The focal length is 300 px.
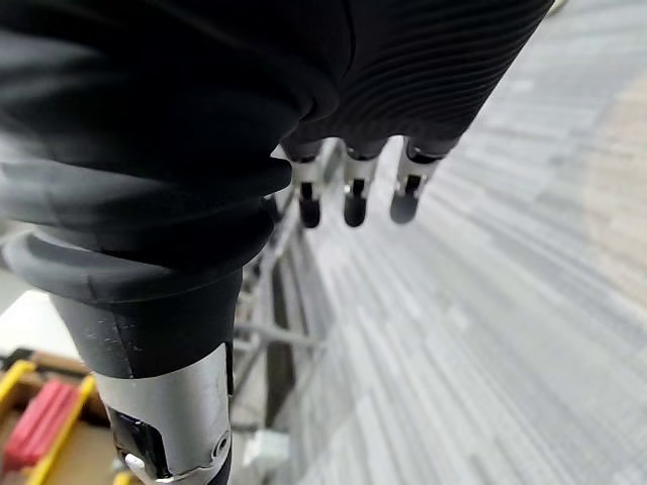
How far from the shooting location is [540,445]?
54.3 centimetres

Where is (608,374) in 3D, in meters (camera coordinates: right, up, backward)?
(0.473, -0.195, -0.490)

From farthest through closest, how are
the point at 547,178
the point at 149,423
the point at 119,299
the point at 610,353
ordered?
the point at 547,178 > the point at 610,353 > the point at 149,423 > the point at 119,299

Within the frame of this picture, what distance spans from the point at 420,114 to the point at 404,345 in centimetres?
94.8

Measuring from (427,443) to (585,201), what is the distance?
0.64 m

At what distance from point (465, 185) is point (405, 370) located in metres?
0.57

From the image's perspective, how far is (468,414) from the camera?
0.68 metres

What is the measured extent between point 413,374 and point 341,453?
422 mm

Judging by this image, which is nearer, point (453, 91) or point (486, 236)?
point (453, 91)

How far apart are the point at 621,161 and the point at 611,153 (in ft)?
0.09

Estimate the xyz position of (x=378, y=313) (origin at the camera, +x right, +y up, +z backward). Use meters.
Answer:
(0.227, -0.213, -1.096)

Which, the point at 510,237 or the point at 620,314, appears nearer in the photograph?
the point at 620,314

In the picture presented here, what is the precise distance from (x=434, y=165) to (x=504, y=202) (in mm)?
787

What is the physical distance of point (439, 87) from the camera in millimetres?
65

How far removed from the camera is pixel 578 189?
62.8cm

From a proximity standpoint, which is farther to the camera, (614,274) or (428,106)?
(614,274)

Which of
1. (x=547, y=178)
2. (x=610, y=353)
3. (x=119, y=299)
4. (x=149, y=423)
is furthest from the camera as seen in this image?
(x=547, y=178)

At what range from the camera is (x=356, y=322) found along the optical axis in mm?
1215

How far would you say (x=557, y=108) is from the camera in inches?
28.59

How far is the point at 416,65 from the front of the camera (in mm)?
59

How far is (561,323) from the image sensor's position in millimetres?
579

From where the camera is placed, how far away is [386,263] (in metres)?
1.16

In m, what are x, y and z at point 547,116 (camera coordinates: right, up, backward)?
(0.565, 0.334, -0.746)
